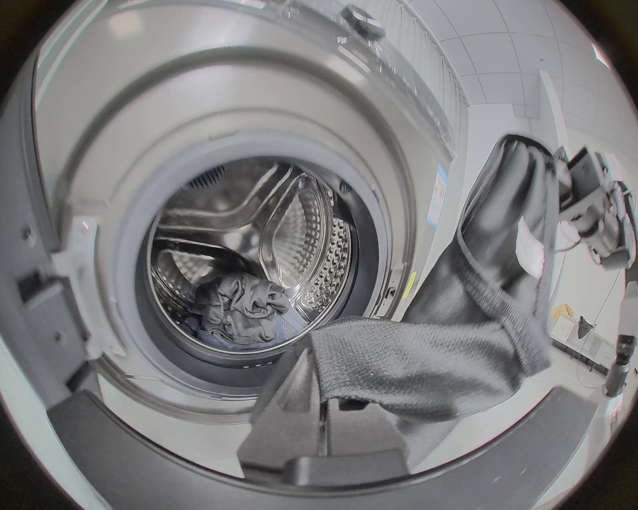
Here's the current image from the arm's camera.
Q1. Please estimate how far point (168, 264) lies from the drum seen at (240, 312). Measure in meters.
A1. 0.231 m

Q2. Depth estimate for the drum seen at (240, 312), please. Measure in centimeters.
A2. 30.8 cm

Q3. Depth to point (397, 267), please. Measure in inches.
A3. 11.0 in

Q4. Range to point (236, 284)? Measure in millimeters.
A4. 318 mm

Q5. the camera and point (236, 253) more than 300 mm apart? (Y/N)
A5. Y

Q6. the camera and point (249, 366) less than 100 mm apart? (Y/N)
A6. N

